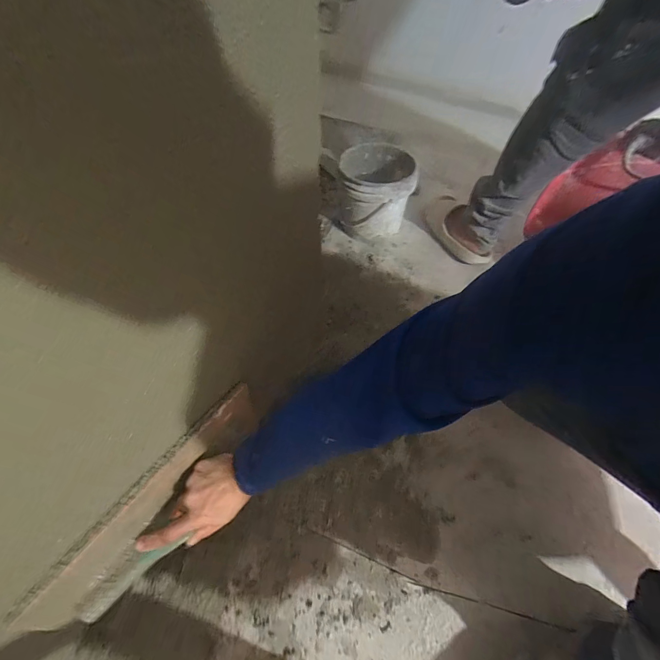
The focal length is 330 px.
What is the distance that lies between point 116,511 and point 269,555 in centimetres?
24.5

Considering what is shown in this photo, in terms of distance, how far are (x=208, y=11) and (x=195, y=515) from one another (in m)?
0.496

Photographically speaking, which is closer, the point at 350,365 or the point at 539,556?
the point at 350,365

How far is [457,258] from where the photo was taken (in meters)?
0.894

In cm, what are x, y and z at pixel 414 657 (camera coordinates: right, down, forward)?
(11.6, 44.9, 45.6)

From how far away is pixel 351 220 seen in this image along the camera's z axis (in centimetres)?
88.7

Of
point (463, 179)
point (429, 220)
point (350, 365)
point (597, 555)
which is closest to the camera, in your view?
point (350, 365)

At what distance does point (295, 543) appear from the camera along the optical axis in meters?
0.529

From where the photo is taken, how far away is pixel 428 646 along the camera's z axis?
18.17 inches

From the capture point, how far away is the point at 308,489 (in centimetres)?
57.7

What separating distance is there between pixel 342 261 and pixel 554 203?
49.1cm

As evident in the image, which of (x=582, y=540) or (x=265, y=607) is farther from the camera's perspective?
(x=582, y=540)

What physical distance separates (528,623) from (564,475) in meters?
0.239

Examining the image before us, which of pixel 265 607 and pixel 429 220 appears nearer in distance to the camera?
pixel 265 607

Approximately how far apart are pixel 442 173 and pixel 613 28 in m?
0.597

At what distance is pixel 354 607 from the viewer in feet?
1.587

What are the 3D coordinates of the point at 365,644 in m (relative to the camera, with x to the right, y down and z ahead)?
(0.050, 0.435, 0.461)

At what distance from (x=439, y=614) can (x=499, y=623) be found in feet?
0.276

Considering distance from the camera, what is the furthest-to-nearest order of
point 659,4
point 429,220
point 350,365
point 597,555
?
point 429,220
point 597,555
point 659,4
point 350,365

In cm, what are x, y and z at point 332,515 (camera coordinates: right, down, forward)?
(0.4, 30.9, 55.3)

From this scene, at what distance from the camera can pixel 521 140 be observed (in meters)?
0.642

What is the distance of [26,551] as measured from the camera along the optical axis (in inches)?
13.15

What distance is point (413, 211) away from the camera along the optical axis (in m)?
0.981
